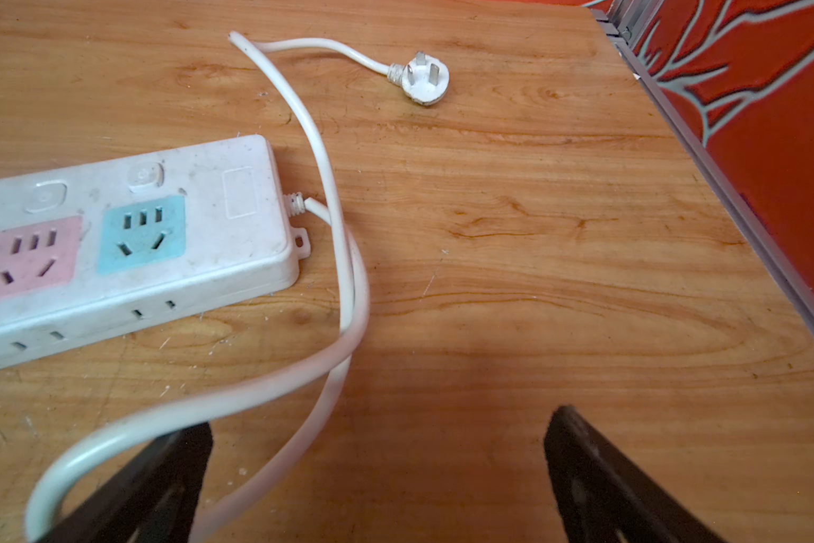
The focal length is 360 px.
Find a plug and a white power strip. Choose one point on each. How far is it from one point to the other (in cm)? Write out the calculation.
Plug: pixel (422, 78), depth ~ 24.7 cm
White power strip: pixel (26, 266), depth ~ 14.5 cm
Difference across the image ~ 20.6 cm
Depth difference = 24.7 - 14.5 = 10.2 cm
Distance = sqrt(difference across the image**2 + depth difference**2) = sqrt(20.6**2 + 10.2**2) = 23.0 cm
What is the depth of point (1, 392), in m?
0.146
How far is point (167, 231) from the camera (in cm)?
15.9
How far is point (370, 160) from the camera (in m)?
0.234
